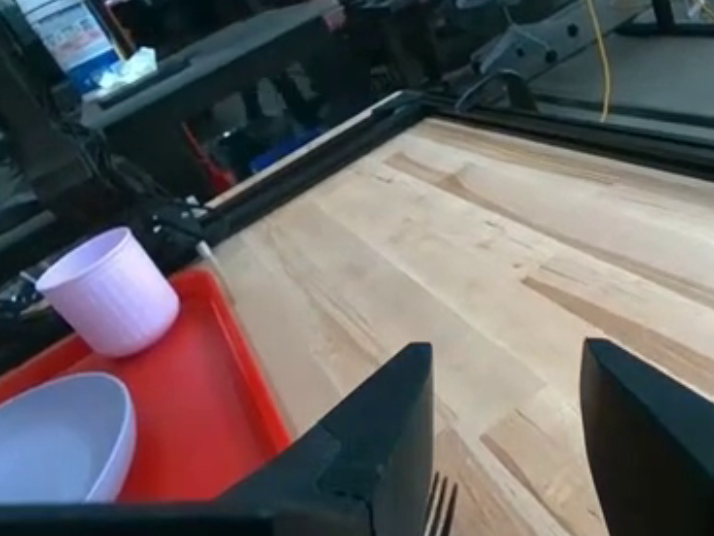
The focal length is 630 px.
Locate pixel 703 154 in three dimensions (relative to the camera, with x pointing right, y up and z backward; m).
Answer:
(0.238, 0.078, -0.402)

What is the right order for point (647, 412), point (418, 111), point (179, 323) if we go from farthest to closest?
point (418, 111), point (179, 323), point (647, 412)

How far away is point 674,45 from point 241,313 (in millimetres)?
3457

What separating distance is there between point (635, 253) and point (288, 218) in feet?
1.39

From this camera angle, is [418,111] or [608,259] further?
[418,111]

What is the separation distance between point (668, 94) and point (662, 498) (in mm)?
3170

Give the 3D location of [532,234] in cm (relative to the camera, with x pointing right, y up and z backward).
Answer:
(12.8, 2.5, -44.3)

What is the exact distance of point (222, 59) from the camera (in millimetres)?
1086

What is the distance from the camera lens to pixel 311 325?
490 millimetres

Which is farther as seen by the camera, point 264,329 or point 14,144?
point 14,144

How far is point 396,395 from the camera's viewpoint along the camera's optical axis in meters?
0.08

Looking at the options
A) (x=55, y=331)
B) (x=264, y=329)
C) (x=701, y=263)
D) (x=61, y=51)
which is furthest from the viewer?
(x=61, y=51)

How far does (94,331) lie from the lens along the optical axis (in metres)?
0.57

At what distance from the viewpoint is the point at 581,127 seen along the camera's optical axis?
53.5 centimetres

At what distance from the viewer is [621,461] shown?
79 mm

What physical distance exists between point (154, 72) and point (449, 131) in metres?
0.67

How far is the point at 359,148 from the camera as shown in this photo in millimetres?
782

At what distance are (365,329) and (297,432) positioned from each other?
0.09m

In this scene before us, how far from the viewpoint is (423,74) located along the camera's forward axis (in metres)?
3.02

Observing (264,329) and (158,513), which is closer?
(158,513)

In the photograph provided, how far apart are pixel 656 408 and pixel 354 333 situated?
0.38m

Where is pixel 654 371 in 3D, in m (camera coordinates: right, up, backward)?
(0.042, -0.015, -0.085)

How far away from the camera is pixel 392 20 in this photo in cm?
273.9
